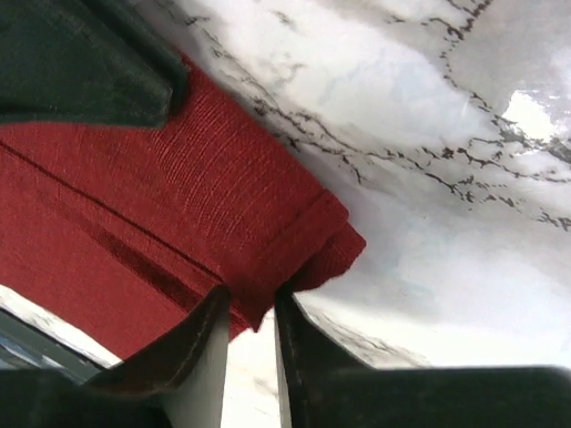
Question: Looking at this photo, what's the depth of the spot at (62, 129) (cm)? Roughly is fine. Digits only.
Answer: 13

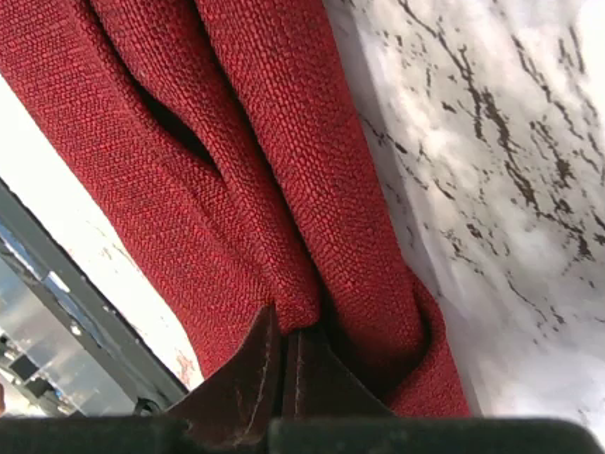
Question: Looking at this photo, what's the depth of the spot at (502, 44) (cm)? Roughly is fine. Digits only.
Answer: 7

